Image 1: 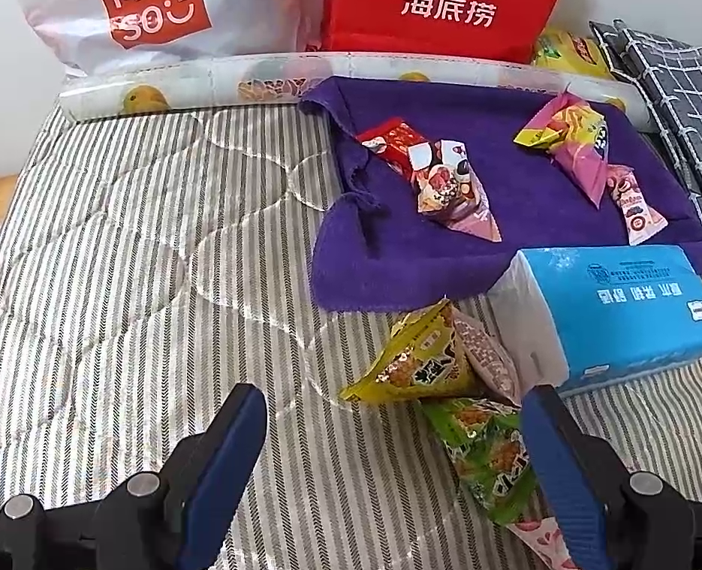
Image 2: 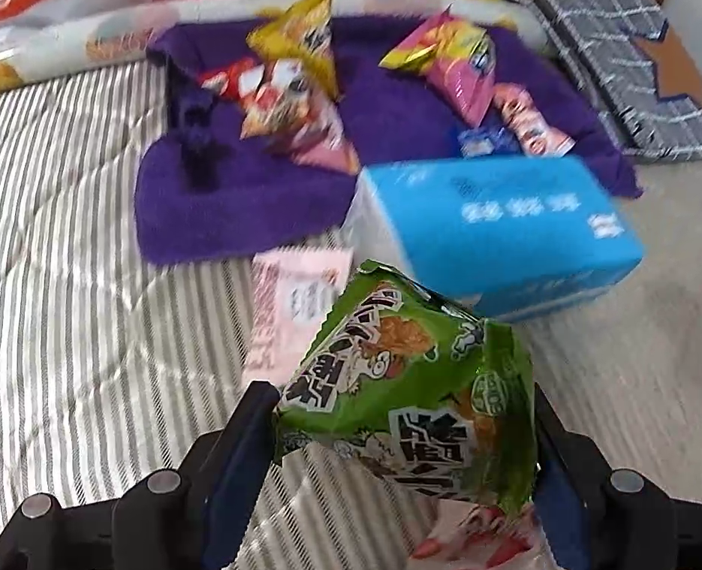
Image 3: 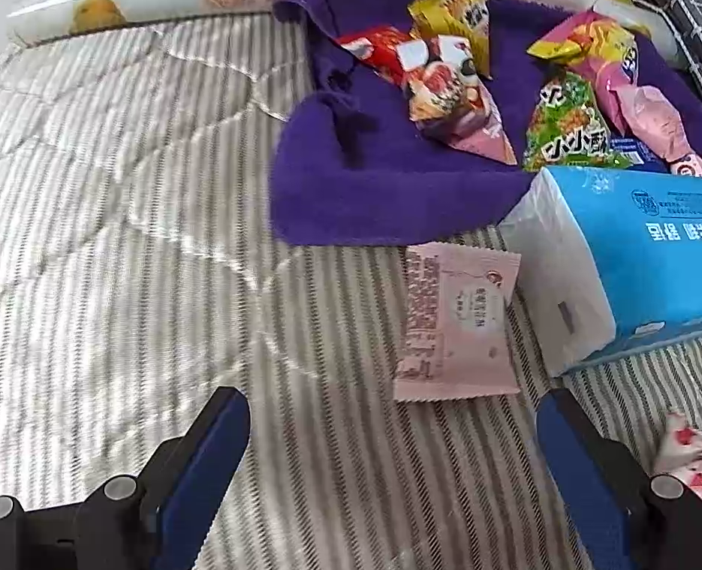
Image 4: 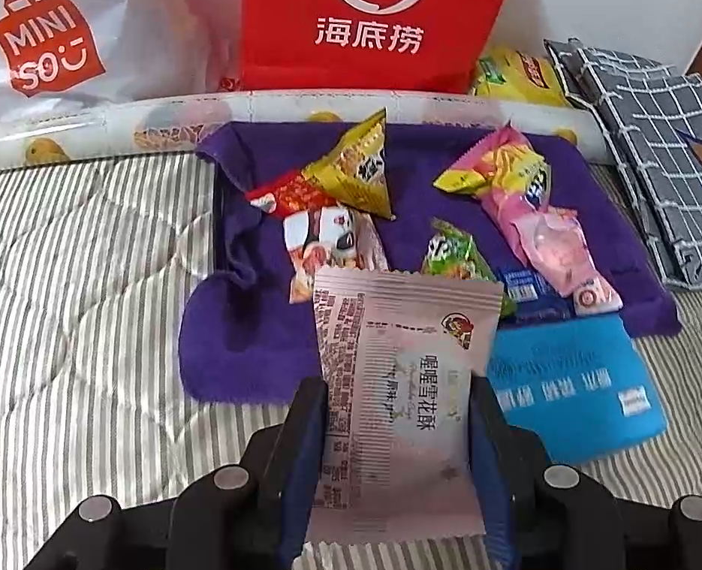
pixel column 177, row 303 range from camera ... 296 mm
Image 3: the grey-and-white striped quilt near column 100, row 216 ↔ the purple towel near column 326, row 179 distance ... 126 mm
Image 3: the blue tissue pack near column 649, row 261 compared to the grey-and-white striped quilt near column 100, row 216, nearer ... the blue tissue pack
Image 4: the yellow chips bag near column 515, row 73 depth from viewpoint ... 463 mm
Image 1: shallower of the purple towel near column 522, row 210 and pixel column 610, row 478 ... pixel column 610, row 478
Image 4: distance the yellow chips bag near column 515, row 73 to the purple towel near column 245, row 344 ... 421 mm
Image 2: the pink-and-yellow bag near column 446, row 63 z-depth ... 329 mm
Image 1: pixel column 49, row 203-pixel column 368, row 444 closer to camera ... pixel column 368, row 444
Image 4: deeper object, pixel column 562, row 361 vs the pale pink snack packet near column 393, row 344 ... pixel column 562, row 361
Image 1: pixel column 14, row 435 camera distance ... 219 mm
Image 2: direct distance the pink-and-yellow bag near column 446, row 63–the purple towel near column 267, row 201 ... 199 mm
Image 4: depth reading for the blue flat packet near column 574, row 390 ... 228 mm
